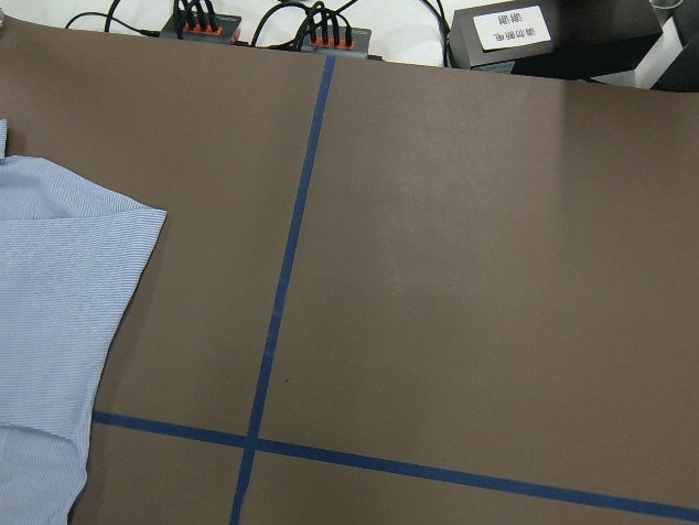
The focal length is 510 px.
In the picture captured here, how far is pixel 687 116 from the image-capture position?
0.513 metres

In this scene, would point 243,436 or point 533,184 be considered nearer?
point 243,436

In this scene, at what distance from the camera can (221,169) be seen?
1.697 feet

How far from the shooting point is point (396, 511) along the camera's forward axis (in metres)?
0.425

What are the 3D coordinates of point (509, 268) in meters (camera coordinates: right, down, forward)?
(0.150, 0.006, 0.478)

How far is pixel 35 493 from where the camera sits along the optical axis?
436 mm

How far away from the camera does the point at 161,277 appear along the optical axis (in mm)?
490

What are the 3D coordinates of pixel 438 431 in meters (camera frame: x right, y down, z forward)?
(0.077, 0.146, 0.441)

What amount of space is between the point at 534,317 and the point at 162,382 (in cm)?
34.2

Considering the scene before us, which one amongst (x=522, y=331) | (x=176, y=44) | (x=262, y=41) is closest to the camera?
(x=522, y=331)

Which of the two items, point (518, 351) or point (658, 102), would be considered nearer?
point (518, 351)

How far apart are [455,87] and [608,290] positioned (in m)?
0.252

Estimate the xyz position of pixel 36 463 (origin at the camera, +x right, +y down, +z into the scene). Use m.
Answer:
(-0.272, 0.175, 0.444)

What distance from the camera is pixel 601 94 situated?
0.523 metres

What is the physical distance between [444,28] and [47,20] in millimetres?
547

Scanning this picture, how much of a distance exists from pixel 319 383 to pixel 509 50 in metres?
0.428

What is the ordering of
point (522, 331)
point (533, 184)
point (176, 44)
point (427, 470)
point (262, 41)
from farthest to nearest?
point (262, 41)
point (176, 44)
point (533, 184)
point (522, 331)
point (427, 470)

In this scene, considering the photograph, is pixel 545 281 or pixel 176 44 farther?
pixel 176 44

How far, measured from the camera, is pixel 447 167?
50.8cm

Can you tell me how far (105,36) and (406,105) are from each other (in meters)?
0.344

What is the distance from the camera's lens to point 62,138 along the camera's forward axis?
21.04 inches

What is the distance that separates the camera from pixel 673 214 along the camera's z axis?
0.486 meters

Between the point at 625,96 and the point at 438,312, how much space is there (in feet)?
0.988
